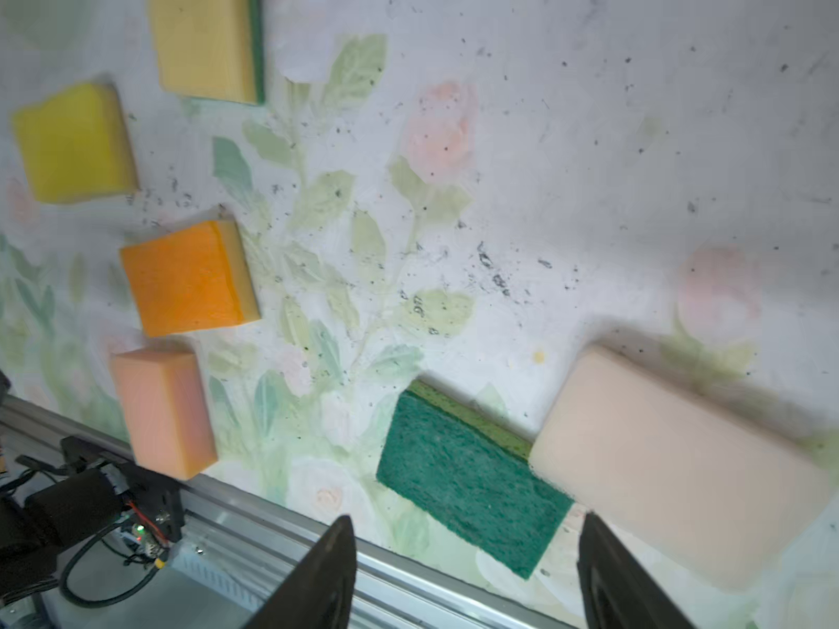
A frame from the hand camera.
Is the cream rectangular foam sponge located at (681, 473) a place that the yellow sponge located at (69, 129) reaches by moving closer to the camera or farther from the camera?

closer

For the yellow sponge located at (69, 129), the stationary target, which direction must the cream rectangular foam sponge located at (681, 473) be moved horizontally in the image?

left

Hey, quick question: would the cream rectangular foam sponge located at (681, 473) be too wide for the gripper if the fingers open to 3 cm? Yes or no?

yes

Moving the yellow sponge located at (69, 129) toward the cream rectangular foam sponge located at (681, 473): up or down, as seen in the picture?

down

